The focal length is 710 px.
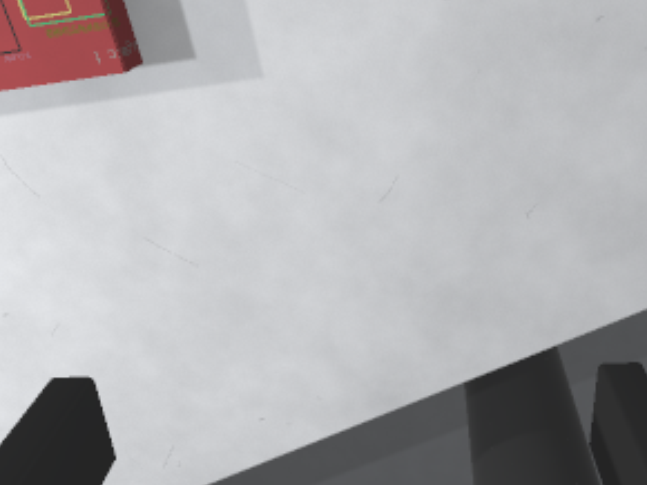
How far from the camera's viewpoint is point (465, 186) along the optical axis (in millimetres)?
366

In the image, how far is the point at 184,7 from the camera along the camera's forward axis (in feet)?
1.145

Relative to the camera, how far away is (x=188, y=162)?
380 mm

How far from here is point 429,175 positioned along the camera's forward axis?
366 mm

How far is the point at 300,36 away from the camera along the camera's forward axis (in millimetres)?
347

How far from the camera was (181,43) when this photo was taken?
35.6cm

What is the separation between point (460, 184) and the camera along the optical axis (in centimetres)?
36.6

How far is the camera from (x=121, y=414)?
1.494 feet
